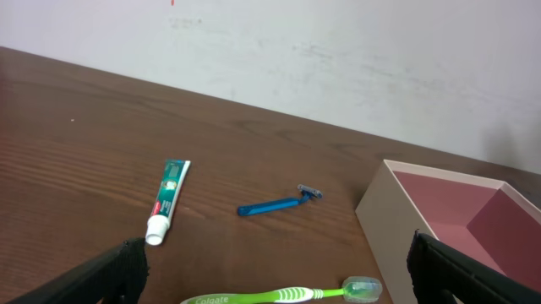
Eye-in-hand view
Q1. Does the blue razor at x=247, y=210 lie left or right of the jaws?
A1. left

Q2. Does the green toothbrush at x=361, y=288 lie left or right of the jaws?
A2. right

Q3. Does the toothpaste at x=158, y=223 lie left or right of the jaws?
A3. left

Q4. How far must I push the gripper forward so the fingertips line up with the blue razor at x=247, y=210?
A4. 0.195m

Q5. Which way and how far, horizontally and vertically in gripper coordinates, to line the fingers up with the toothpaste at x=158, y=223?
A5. 0.111m left, then 0.108m down

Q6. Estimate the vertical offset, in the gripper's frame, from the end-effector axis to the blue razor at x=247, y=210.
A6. 0.136m down

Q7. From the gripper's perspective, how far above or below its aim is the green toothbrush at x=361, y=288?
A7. 0.164m down

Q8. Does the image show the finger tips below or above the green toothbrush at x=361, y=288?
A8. above

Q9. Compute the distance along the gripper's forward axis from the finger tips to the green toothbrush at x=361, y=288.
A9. 0.110m

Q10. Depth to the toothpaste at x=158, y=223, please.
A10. 0.268m

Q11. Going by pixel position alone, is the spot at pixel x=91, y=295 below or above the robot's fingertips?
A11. below

